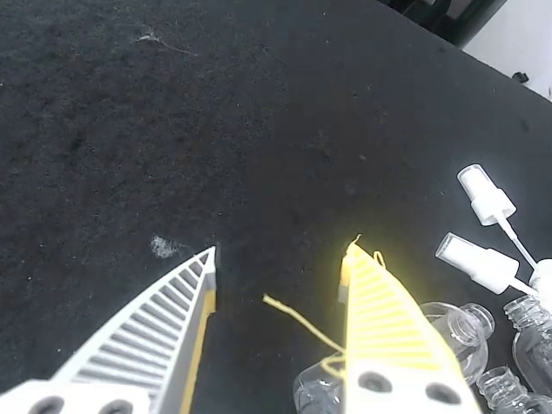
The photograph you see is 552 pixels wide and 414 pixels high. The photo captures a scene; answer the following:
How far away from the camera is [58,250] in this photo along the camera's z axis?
0.593 ft

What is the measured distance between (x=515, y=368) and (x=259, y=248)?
16.2 cm

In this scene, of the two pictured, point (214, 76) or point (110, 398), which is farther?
point (214, 76)

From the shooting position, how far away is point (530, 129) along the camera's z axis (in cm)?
37.3

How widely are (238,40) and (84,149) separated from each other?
0.150 m

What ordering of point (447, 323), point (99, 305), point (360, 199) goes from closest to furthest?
point (99, 305), point (447, 323), point (360, 199)

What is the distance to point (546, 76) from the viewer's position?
1594 millimetres

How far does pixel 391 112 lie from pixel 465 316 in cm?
17.0

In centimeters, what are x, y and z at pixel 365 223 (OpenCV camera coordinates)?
(5.5, 1.1, 24.8)

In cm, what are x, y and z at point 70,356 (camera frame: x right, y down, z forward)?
(-8.5, 6.1, 16.2)

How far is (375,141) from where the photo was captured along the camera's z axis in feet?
0.958

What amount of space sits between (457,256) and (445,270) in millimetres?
12

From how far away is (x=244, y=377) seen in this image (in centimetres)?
18.1

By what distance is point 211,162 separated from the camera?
23.4 cm

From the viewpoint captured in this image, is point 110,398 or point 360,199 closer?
point 110,398

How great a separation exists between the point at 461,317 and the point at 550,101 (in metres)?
0.325

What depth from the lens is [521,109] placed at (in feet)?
1.267

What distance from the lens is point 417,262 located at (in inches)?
9.70

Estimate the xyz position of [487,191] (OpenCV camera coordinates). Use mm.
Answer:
(148, -11, 284)

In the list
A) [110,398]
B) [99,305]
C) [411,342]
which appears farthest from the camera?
[99,305]

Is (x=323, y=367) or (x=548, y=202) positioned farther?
(x=548, y=202)

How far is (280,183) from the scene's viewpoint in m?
0.243
